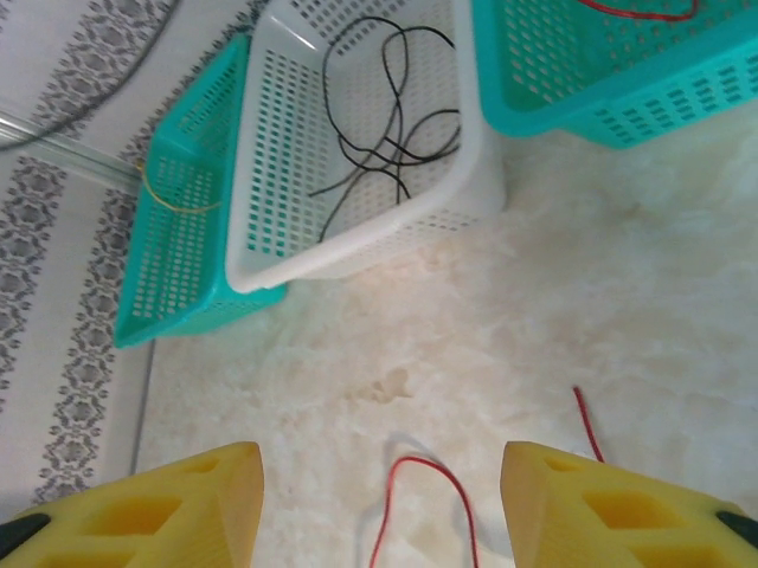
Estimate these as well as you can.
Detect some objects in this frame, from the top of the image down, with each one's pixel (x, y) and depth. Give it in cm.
- teal plastic basket: [543, 65], 28.6 cm
- black wire: [100, 101], 71.2 cm
- white plastic basket: [287, 149], 48.7 cm
- black wire: [387, 157], 45.3 cm
- teal plastic basket: [175, 284], 64.7 cm

